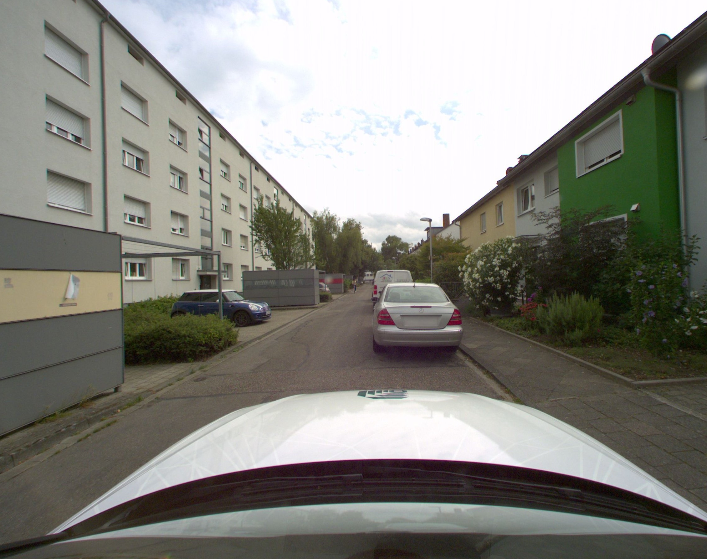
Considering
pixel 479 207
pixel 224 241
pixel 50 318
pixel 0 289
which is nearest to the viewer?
pixel 0 289

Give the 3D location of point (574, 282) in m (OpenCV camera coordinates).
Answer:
(5.43, 0.09, 7.00)

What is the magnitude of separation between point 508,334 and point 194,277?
2036 cm

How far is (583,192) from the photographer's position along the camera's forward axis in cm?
868

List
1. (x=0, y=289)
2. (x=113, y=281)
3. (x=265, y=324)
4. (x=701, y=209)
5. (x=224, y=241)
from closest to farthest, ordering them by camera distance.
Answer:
1. (x=0, y=289)
2. (x=113, y=281)
3. (x=701, y=209)
4. (x=265, y=324)
5. (x=224, y=241)

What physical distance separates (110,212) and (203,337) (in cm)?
1243

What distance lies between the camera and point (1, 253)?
3387mm

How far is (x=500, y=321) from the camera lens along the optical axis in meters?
8.06

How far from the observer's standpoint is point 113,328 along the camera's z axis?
15.4 feet

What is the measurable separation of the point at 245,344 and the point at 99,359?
3537 millimetres

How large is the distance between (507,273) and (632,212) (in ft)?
10.6

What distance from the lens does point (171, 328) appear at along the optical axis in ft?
21.4

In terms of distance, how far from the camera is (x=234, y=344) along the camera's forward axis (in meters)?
7.60

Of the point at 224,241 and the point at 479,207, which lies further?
the point at 224,241

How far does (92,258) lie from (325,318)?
881cm

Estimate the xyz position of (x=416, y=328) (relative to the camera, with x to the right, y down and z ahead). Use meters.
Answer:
(1.18, 0.89, 5.50)

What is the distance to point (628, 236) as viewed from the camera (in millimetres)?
5823

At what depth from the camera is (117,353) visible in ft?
15.5

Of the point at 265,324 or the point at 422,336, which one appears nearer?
the point at 422,336

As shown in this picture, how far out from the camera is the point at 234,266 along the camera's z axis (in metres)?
27.2

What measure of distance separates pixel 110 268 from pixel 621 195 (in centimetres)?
1095

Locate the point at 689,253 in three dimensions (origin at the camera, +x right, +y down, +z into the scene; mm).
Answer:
(7466, -560, 6103)
